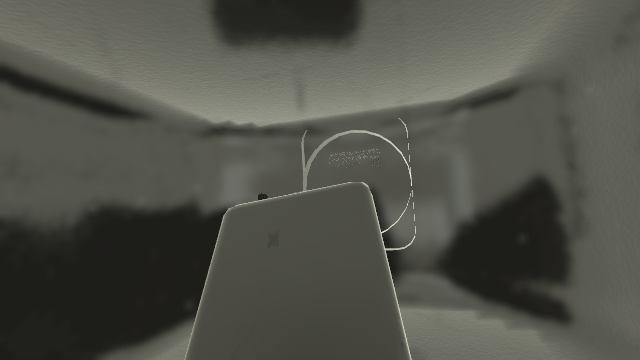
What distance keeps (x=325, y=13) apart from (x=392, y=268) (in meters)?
0.052

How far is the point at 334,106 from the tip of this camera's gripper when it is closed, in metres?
0.102

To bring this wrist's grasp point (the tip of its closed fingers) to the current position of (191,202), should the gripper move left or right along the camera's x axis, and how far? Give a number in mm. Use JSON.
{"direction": "left", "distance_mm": 28}

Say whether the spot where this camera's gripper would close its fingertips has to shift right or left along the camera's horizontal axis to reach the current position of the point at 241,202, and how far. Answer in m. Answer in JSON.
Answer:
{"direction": "left", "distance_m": 0.020}

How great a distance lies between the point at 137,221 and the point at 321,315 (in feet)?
0.112

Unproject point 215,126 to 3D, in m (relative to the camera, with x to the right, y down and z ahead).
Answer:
(-0.023, -0.012, 0.062)

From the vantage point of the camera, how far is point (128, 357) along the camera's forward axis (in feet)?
0.136

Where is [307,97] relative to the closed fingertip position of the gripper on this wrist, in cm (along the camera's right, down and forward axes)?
(-0.4, 1.3, -10.7)

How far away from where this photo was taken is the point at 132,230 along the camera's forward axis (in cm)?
4.6

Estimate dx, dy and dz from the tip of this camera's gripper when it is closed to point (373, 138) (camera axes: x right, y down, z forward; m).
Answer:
(0.010, 0.018, -0.092)

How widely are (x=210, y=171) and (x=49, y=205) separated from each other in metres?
0.029

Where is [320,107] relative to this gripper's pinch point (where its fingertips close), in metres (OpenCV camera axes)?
(-0.002, 0.013, -0.101)

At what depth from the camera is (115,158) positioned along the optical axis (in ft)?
0.146

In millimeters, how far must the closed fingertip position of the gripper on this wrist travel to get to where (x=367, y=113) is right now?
97

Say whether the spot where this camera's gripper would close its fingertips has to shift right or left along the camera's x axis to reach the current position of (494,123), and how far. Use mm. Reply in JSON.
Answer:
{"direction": "right", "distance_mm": 30}

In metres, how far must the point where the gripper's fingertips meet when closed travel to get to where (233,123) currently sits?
0.097

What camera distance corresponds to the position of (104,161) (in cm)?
4.3
